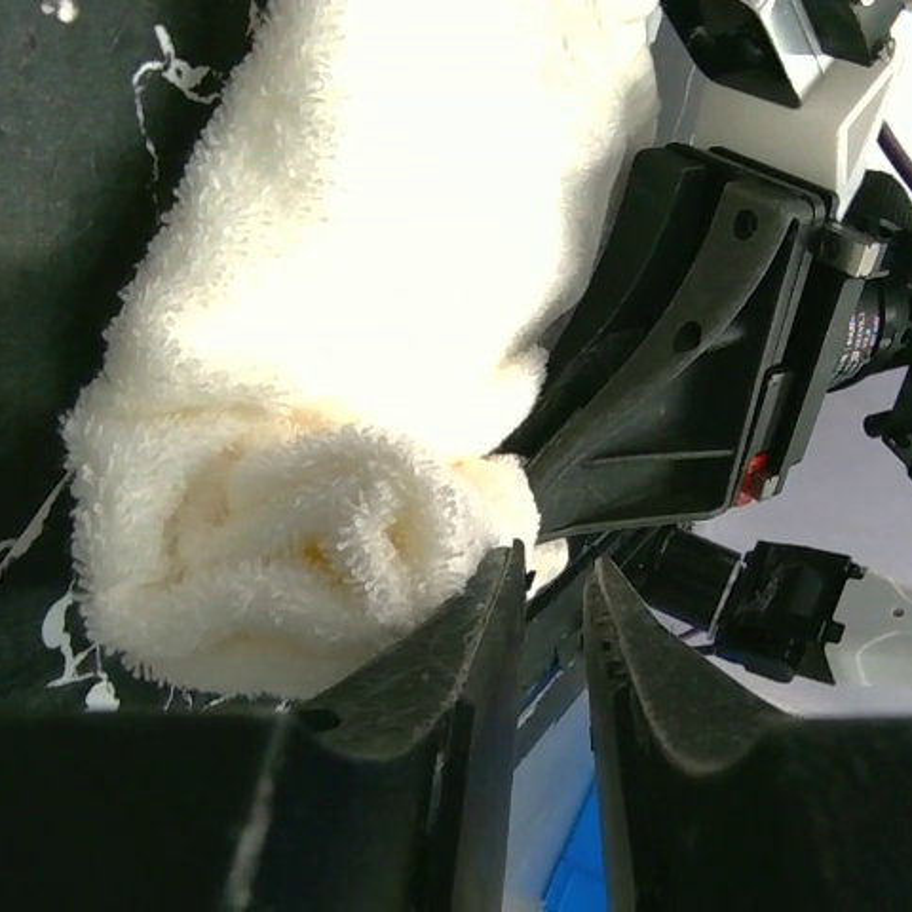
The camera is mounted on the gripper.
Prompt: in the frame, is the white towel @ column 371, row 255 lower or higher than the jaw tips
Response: higher

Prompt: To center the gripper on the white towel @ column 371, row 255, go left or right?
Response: left

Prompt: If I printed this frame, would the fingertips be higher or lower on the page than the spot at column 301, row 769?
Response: higher

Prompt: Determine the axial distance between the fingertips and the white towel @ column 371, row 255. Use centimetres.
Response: 4.3 centimetres

